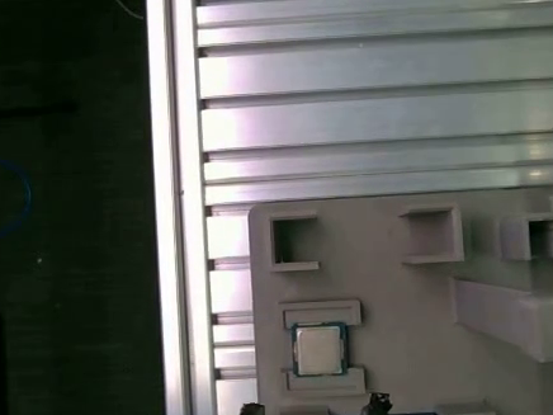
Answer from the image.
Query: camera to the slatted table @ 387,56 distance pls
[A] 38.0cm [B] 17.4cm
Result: A
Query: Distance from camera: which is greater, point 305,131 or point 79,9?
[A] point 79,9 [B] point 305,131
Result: A
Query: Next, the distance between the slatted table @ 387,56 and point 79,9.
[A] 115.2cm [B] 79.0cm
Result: A
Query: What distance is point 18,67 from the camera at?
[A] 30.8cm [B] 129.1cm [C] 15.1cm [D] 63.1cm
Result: B
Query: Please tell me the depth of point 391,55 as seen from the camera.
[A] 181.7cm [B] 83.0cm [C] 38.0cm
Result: C
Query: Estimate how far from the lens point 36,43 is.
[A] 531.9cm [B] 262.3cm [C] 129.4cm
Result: C
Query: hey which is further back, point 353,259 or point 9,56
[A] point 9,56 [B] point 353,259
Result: A
